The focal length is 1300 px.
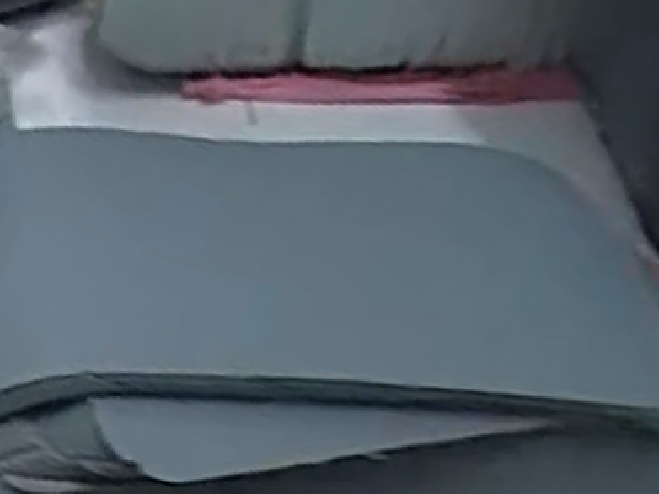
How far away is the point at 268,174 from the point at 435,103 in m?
0.20

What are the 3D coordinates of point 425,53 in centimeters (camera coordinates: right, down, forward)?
(4.5, -9.4, 66.4)

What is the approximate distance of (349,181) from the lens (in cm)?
50.1

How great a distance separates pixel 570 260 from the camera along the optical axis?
513 mm

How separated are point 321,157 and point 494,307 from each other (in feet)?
0.31

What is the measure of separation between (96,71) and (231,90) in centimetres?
7.1

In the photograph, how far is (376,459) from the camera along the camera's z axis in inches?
13.50

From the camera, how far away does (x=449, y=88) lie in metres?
0.68

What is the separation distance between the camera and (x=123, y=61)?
2.157ft

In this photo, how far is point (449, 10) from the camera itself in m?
0.65

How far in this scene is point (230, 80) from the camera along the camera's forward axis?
65.3 centimetres

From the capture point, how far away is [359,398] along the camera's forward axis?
0.35m

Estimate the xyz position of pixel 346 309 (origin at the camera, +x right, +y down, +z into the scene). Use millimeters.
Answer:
(6, 25, 530)

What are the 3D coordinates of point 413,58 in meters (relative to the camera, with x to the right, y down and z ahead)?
(0.040, -0.092, 0.668)

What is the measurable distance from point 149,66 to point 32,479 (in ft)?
1.17

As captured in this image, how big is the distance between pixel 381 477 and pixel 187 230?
202mm

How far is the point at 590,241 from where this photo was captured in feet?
1.68

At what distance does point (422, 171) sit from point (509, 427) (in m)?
0.16
